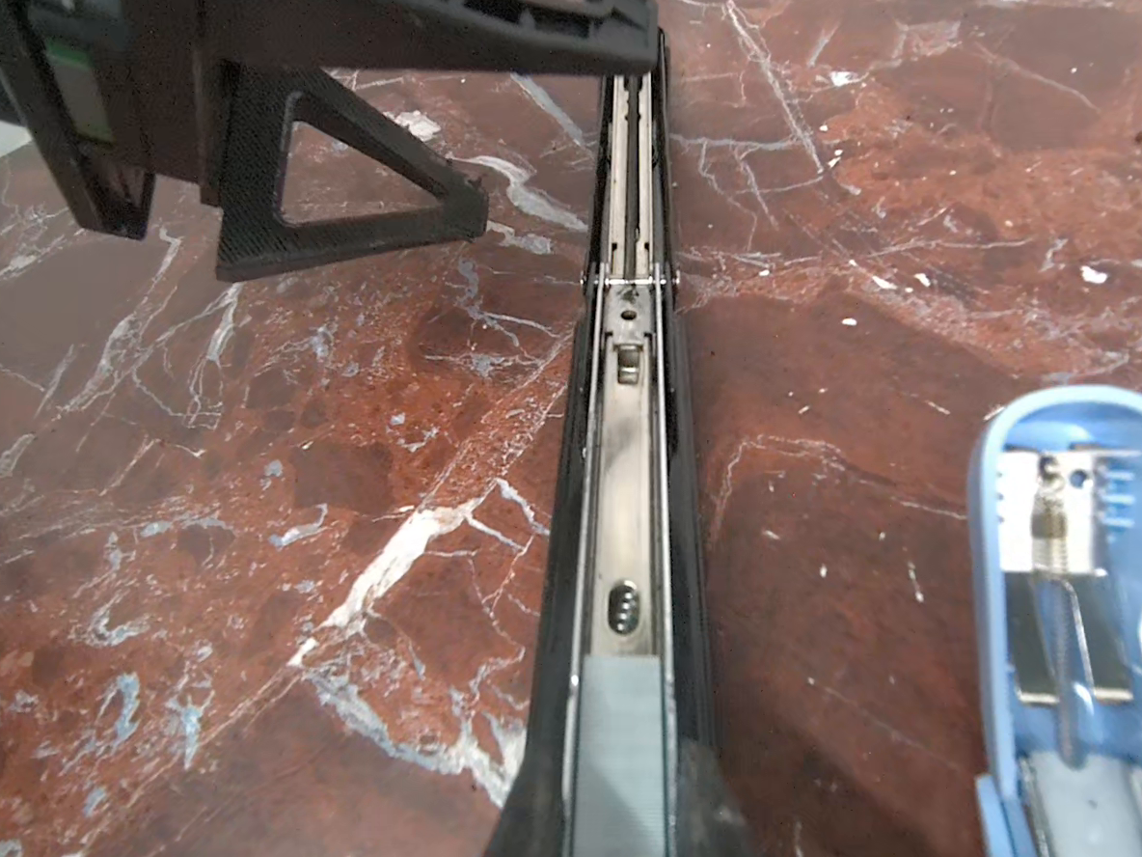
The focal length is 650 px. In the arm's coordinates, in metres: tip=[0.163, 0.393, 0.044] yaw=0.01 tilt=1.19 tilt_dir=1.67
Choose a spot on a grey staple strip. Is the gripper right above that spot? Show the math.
Grey staple strip: at (616, 752)
Where the gripper would land: (602, 775)
Offset right in the image ≈ 0.005 m
Offset up in the image ≈ -0.001 m
Image right, in the arm's axes = (cos(yaw), sin(yaw)) = (cos(0.01), sin(0.01)) = (1.000, 0.010)
Image up, in the arm's axes = (-sin(yaw), cos(yaw)) = (-0.010, 1.000)
Move = offset right × image right + offset up × image up = 0.005 × (1.000, 0.010) + (-0.001) × (-0.010, 1.000) = (0.005, -0.001) m
Goal = tip + move = (0.163, 0.393) + (0.005, -0.001) = (0.168, 0.392) m
Length of the move = √(0.005² + (-0.001)²) = 0.005 m
Lined up (within 0.02 m)? 0.005 < 0.02, so yes
